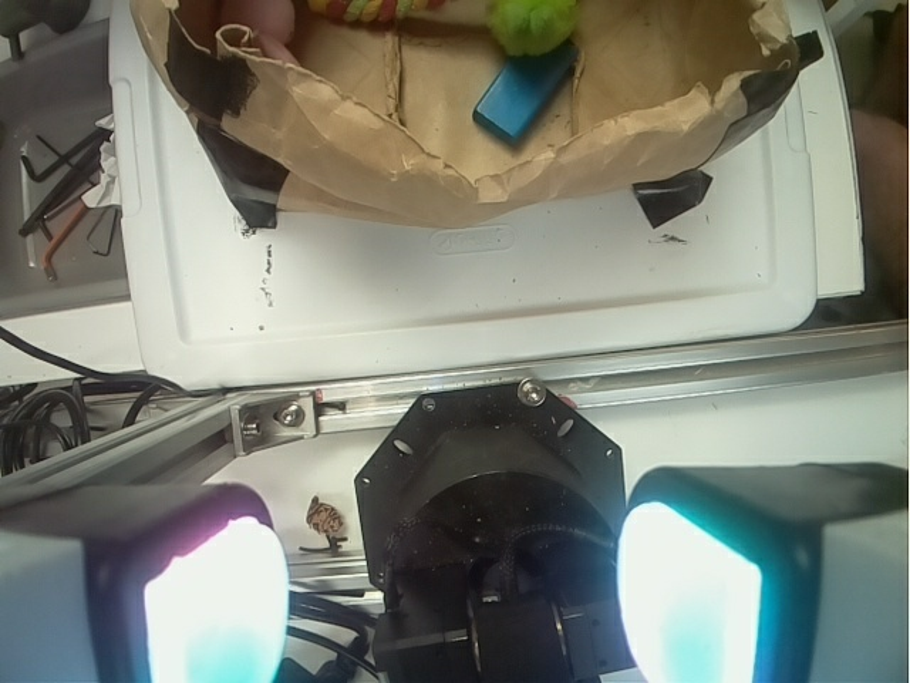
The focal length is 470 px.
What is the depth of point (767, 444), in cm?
26.1
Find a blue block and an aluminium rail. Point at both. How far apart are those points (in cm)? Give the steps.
Blue block: pixel (525, 91), depth: about 25.4 cm
Aluminium rail: pixel (373, 411), depth: about 27.1 cm
Gap across the image: about 19.7 cm
Depth gap = 27.1 - 25.4 = 1.7 cm
Distance = sqrt(gap across the image^2 + depth gap^2) = sqrt(19.7^2 + 1.7^2) = 19.8 cm
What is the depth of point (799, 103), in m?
0.263
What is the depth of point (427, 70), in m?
0.269
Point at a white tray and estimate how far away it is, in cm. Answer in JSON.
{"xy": [498, 276], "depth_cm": 26.9}
